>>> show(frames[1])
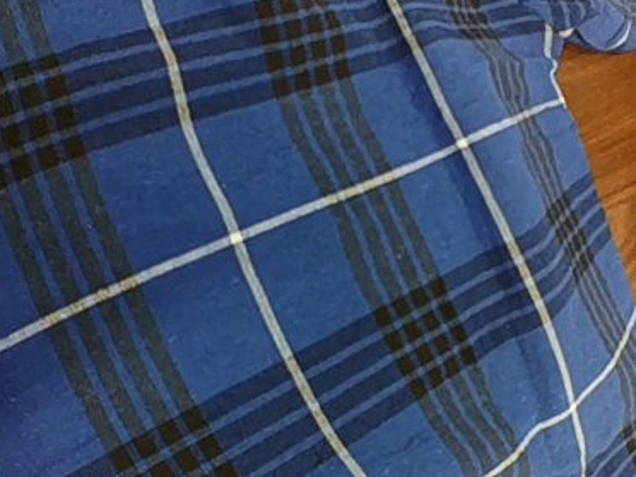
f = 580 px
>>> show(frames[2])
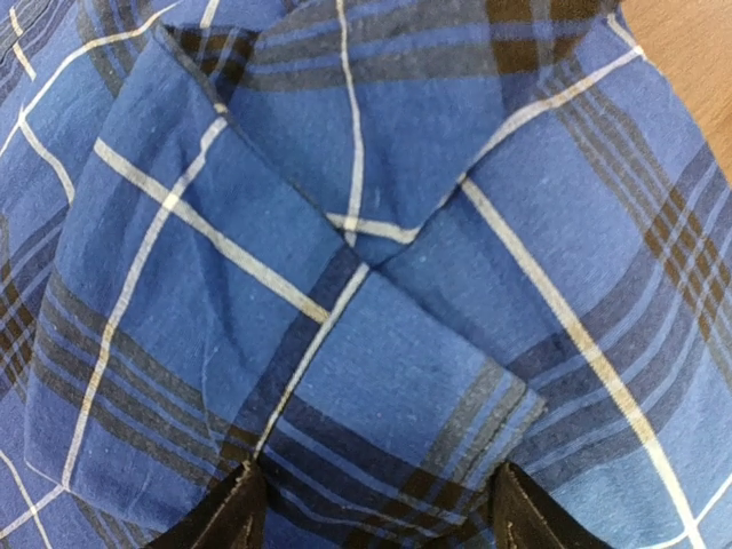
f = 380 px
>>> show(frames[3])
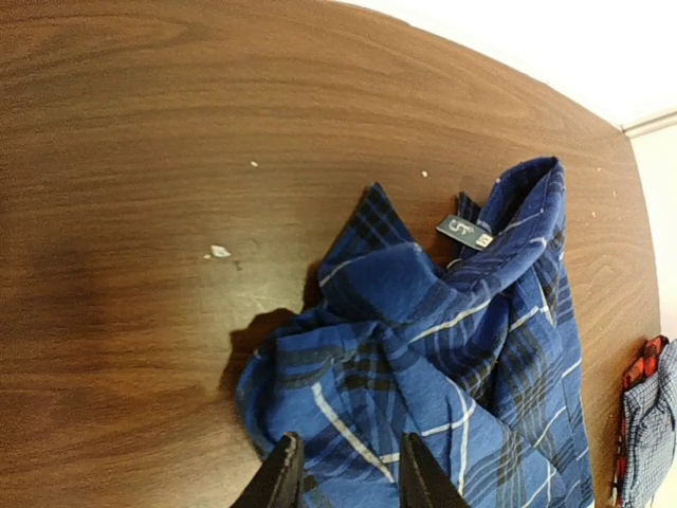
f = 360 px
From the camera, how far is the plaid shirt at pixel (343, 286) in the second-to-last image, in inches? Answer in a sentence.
The distance between the lens and the plaid shirt at pixel (343, 286) in the second-to-last image is 3.5 inches.
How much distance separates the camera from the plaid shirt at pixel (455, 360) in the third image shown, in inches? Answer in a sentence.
Seen from the camera, the plaid shirt at pixel (455, 360) in the third image shown lies at a depth of 7.8 inches.
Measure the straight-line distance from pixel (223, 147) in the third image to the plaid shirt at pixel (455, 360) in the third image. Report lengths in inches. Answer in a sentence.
The distance from pixel (223, 147) in the third image to the plaid shirt at pixel (455, 360) in the third image is 6.8 inches.
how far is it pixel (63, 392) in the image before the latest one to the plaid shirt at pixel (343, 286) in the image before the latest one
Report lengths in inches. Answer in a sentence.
Measured in 3D, the distance from pixel (63, 392) in the image before the latest one to the plaid shirt at pixel (343, 286) in the image before the latest one is 3.6 inches.
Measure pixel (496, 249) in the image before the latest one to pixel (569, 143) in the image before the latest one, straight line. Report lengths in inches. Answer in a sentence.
The distance of pixel (496, 249) in the image before the latest one from pixel (569, 143) in the image before the latest one is about 1.4 inches.
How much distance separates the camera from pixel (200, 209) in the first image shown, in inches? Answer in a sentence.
Pixel (200, 209) in the first image shown sits 7.5 inches from the camera.
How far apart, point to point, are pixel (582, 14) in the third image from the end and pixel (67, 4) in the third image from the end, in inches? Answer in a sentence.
Between pixel (582, 14) in the third image from the end and pixel (67, 4) in the third image from the end, the distance is 10.0 inches.
